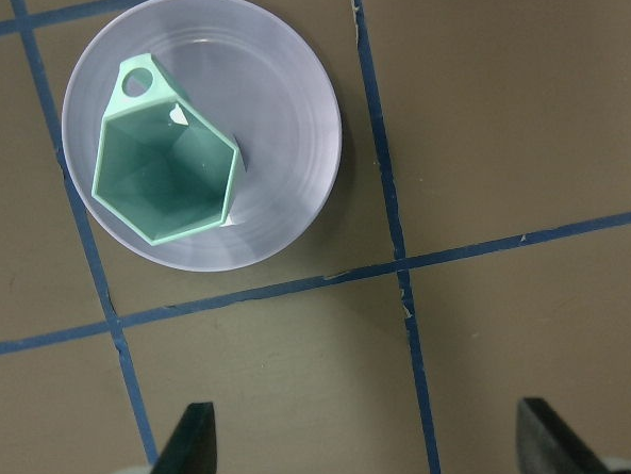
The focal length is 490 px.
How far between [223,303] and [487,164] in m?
0.241

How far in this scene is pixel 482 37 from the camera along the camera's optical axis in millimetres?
372

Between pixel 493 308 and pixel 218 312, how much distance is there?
230 mm

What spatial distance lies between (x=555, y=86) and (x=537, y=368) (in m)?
0.234

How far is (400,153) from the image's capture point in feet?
1.272

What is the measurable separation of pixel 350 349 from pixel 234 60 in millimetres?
249

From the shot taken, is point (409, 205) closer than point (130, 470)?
Yes

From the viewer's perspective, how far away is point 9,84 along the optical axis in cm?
37.3

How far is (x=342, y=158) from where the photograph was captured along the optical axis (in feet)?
1.276

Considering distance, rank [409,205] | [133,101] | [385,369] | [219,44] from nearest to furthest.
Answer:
[133,101] < [219,44] < [409,205] < [385,369]

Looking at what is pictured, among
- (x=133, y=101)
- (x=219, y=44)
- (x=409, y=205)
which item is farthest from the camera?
(x=409, y=205)

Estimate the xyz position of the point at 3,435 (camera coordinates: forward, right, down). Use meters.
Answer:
(0.427, -0.268, 0.170)

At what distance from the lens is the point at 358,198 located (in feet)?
1.293

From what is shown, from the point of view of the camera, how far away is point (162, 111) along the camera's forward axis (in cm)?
29.2

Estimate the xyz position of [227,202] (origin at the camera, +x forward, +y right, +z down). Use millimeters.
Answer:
(285, -51, -20)

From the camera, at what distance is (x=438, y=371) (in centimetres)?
42.3

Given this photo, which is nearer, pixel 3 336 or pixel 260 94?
pixel 260 94

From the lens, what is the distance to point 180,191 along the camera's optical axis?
1.257ft

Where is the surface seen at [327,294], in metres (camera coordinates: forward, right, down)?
(0.409, 0.010, 0.048)

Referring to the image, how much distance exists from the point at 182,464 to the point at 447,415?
0.362 metres

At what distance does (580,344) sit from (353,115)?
27.5cm

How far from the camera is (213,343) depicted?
0.415 metres
